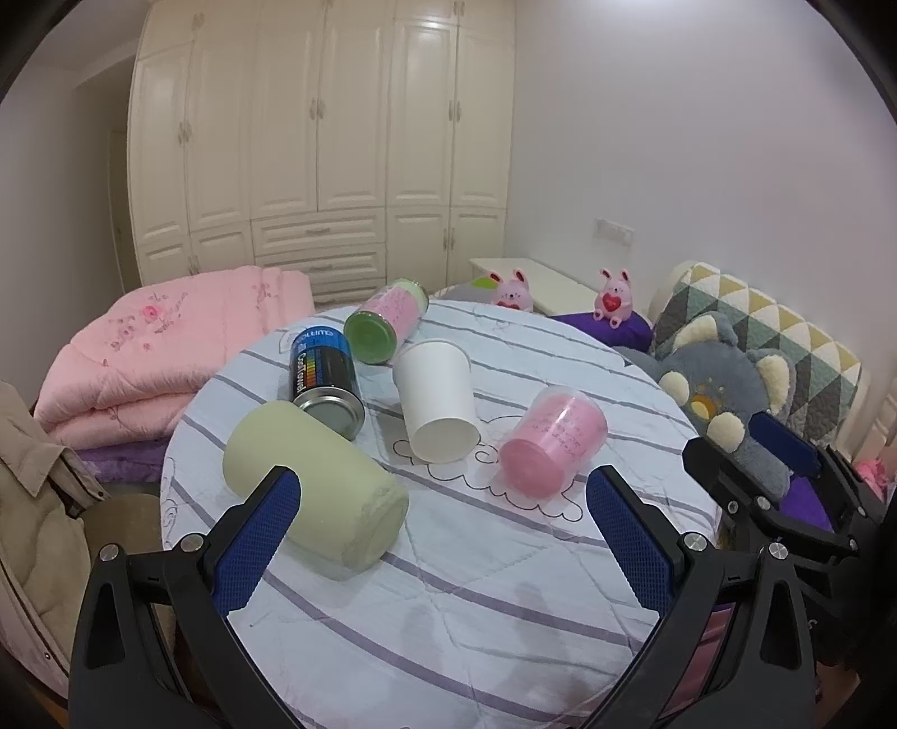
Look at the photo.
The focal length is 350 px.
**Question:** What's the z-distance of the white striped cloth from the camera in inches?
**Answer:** 6.2

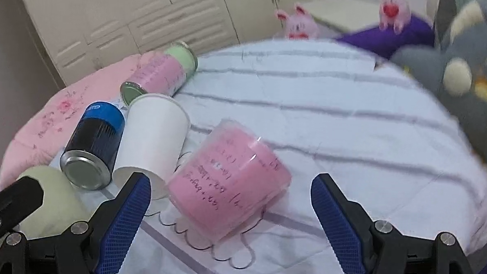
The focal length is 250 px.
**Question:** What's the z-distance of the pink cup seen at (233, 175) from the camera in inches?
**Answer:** 5.9

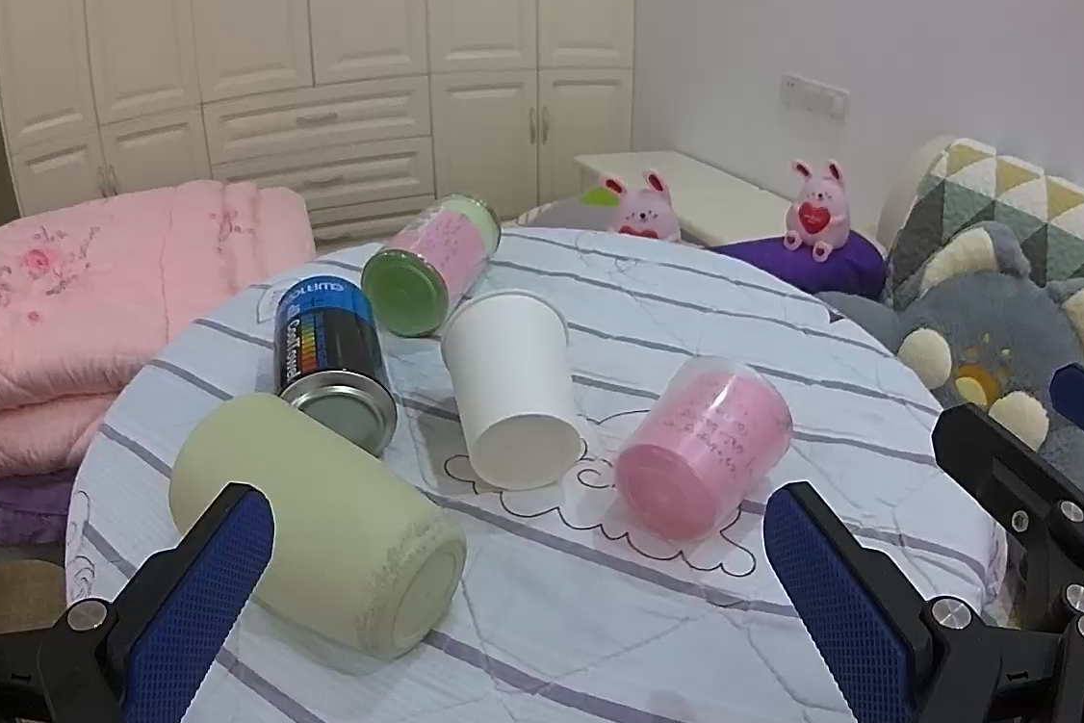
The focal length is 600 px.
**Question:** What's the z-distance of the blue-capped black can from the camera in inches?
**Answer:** 10.6

